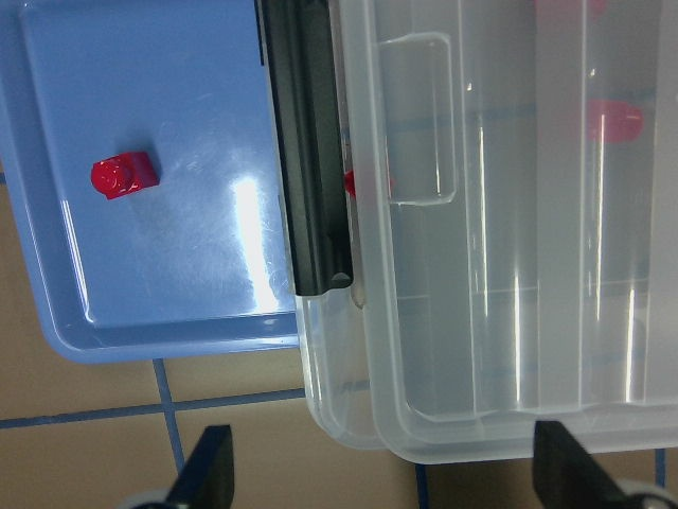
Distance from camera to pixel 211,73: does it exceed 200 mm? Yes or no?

Yes

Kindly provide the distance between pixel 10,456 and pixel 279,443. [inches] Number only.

10.9

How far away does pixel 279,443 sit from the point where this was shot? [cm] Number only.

48.8

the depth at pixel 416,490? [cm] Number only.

49.8

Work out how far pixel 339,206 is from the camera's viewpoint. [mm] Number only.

264

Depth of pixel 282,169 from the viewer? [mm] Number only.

255

